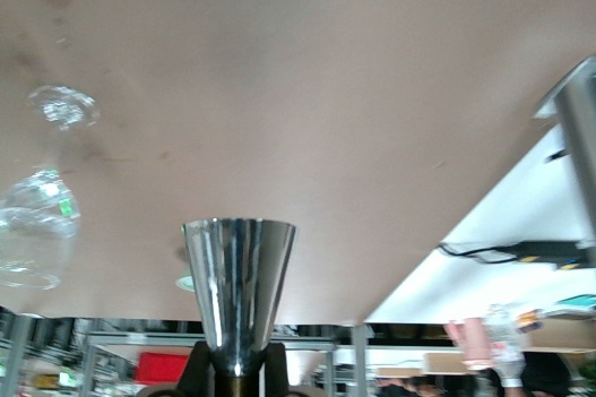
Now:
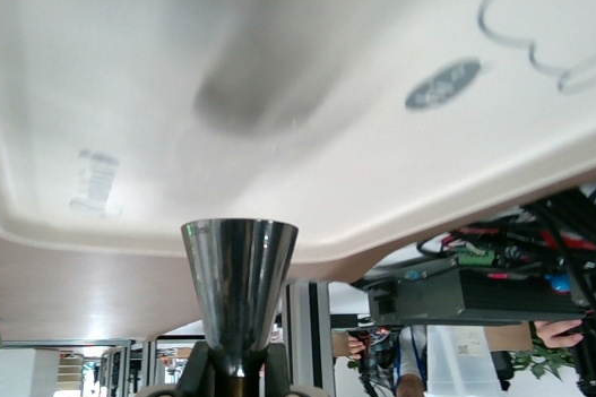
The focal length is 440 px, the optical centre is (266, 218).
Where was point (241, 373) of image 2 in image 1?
moved
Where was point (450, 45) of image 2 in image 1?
out of view
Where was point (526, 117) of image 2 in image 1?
out of view
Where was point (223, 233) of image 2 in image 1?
moved
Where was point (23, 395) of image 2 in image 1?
hidden
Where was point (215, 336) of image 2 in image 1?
moved
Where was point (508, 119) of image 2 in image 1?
out of view
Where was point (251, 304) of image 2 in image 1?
moved
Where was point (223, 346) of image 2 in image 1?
moved
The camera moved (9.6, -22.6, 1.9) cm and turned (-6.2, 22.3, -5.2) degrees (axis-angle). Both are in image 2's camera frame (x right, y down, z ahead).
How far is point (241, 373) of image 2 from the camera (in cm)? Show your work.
Same point in image 1: it moved, so can't triangulate
Depth by eye ~ 13.7 cm
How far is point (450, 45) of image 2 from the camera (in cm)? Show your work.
Same point in image 1: out of view, so can't triangulate
Depth by eye ~ 12.1 cm
